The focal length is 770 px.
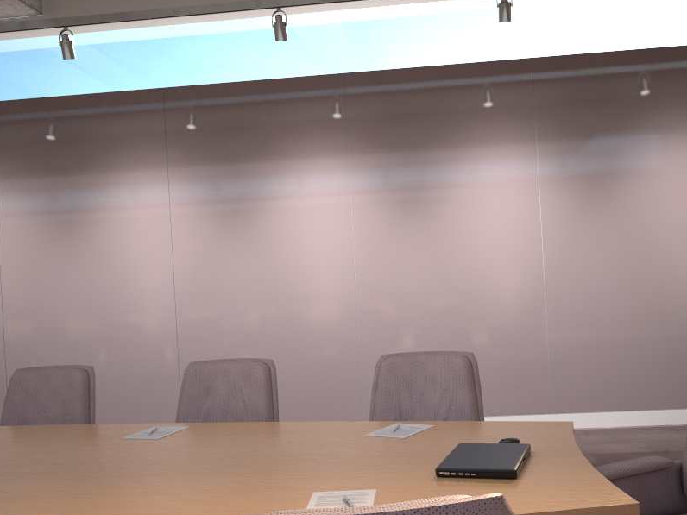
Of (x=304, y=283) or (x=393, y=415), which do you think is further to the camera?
(x=304, y=283)

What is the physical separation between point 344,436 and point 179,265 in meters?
4.14

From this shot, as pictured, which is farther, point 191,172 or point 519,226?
point 191,172

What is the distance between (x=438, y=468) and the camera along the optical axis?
211 cm

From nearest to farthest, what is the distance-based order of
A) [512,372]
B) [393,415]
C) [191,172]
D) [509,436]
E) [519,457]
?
[519,457] → [509,436] → [393,415] → [512,372] → [191,172]

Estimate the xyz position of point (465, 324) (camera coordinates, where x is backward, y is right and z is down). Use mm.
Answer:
(-6254, 1007, 555)

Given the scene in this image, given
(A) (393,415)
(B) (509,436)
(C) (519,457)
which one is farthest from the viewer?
(A) (393,415)

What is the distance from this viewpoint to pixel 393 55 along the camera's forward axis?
672cm

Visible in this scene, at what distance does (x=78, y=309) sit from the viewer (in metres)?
6.73

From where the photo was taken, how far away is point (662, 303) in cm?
603

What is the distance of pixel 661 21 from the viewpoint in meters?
6.40

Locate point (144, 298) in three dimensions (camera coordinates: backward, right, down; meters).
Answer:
(-6.65, -1.70, 0.36)

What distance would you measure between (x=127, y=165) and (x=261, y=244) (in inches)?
53.3

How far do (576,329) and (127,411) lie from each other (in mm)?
3856

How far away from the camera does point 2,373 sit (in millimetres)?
6821

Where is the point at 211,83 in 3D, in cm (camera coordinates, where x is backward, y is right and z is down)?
(-695, -118, -155)

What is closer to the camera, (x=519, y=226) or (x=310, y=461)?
(x=310, y=461)

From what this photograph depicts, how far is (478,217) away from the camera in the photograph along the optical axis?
6.26m

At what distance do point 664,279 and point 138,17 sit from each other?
4.42 metres

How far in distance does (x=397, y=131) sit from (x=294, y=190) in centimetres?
99

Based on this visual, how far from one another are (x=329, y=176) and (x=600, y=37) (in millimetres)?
2596

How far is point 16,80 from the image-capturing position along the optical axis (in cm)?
721

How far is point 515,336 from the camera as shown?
620 centimetres
